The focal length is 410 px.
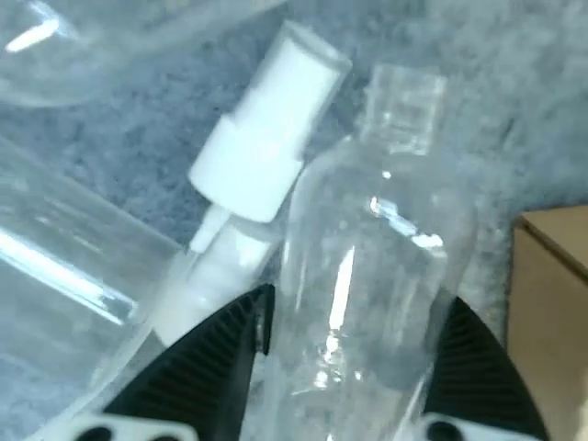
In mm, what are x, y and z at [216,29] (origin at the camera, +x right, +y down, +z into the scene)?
(-20, -43, 94)

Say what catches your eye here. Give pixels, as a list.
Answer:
- uncapped bottle [377,249]
- white sprayer [267,156]

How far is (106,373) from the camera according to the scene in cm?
13.7

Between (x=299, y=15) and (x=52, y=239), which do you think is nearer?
(x=299, y=15)

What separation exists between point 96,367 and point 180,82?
9.7 centimetres

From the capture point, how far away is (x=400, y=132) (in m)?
0.10

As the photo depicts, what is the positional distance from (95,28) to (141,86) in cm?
1.5

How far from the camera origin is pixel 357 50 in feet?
0.31

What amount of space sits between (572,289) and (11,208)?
144 millimetres

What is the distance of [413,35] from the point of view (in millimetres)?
93

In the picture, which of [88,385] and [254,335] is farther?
[88,385]

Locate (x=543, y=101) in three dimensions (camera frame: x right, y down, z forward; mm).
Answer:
(56, -28, 98)

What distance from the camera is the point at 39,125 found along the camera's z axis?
10.4 centimetres

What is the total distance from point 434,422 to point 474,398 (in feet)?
0.04

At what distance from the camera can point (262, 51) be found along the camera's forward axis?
9.5 centimetres

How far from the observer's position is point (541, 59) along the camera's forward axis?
9.4 centimetres

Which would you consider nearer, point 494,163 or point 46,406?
point 494,163

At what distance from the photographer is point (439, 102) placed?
0.10m
